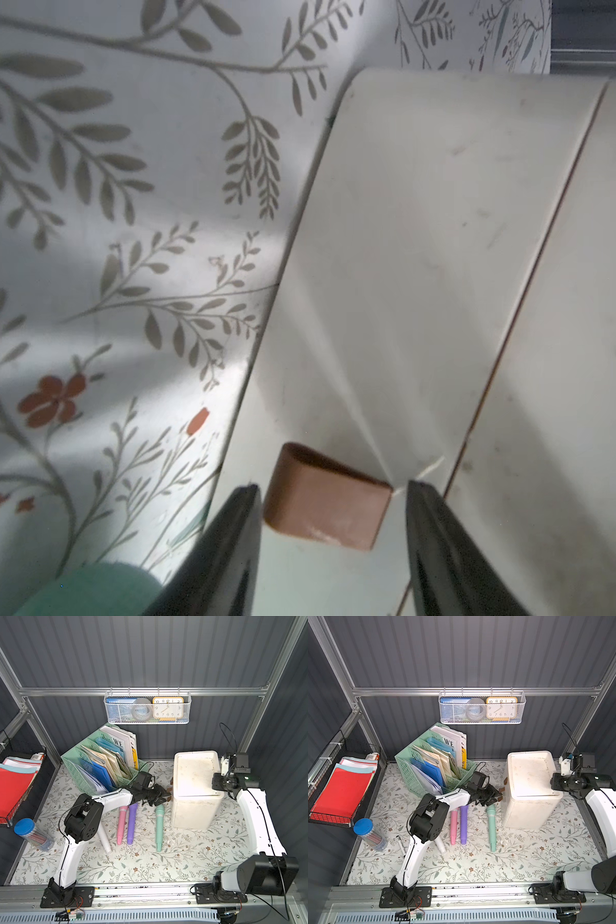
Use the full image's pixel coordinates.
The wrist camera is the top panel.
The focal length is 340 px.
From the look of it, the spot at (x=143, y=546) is 0.123 meters from the camera.
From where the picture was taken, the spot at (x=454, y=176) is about 0.095 meters away.
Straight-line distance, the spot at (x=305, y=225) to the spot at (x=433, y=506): 0.090 meters.
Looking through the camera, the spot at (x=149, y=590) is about 0.095 meters away.
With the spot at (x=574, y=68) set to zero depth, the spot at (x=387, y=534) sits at -0.329 meters.
